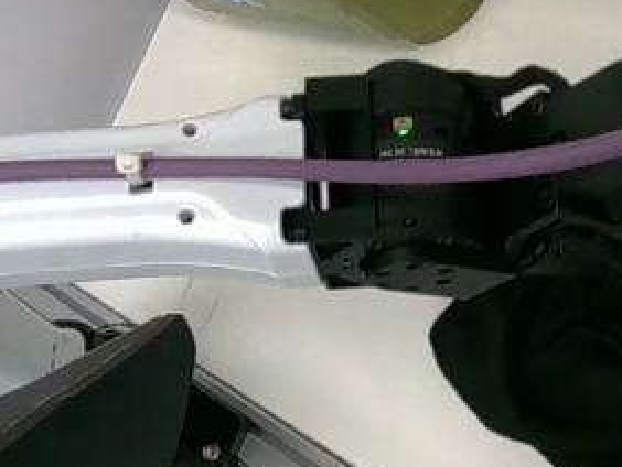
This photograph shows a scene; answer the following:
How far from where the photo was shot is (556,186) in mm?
302

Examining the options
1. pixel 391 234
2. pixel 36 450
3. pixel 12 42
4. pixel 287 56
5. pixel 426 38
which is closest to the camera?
pixel 36 450

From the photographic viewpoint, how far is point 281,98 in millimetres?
327

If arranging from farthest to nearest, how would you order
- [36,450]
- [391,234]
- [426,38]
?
1. [426,38]
2. [391,234]
3. [36,450]

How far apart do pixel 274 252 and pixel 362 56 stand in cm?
44.4

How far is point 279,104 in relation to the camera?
32.4 cm

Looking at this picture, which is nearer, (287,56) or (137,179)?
(137,179)

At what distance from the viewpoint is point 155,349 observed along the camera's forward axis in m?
0.136

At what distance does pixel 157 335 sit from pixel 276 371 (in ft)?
1.839

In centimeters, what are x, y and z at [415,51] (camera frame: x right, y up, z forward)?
(8.6, 14.7, 69.1)

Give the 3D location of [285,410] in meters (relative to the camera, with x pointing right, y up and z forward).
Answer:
(-0.017, -0.136, 0.673)

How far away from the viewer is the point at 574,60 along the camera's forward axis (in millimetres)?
594

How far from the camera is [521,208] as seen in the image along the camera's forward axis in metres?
0.314

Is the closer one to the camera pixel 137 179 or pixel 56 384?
pixel 56 384

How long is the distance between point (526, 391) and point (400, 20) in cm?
29.0

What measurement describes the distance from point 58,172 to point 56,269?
0.038 metres

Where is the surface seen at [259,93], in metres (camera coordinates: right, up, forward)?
(-0.044, 0.127, 0.797)

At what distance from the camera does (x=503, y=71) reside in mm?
630

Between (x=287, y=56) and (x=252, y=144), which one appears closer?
(x=252, y=144)

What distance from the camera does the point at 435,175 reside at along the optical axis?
285mm

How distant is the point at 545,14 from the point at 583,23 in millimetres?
33

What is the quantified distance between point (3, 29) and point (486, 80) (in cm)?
67.7

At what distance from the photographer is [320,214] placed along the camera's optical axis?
1.000ft
